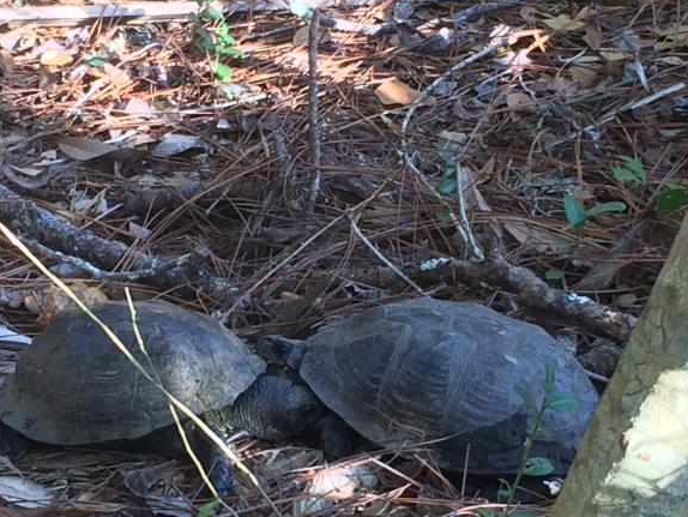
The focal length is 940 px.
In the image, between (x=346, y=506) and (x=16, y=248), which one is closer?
(x=346, y=506)

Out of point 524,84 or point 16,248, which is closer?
point 16,248

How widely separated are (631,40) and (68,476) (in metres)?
3.70

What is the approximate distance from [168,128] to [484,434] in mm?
2543

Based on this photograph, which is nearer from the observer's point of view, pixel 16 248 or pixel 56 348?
pixel 56 348

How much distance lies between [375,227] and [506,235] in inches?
21.4

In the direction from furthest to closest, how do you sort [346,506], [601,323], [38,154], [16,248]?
[38,154] → [16,248] → [601,323] → [346,506]

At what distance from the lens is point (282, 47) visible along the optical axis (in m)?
5.28

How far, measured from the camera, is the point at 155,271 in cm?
369

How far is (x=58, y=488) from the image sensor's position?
2834 millimetres

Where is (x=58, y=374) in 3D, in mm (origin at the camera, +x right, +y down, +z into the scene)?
(-923, 375, 3039)

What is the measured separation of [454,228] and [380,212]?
329 mm

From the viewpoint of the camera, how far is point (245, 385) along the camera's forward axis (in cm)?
311

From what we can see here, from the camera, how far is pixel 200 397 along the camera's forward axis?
10.0ft

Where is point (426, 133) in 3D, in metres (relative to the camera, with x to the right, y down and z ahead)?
(0.40, -0.60, 4.56)

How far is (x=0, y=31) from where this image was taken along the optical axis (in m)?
5.46

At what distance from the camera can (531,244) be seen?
12.3 feet

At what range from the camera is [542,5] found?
5461 mm

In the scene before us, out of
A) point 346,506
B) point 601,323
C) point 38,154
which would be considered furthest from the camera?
point 38,154

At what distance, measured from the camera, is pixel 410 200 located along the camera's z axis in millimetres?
4071

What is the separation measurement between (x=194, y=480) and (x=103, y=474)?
11.7 inches

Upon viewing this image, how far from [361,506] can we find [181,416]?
28.2 inches

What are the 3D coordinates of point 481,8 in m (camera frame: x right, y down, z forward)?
(0.78, -1.41, 5.38)
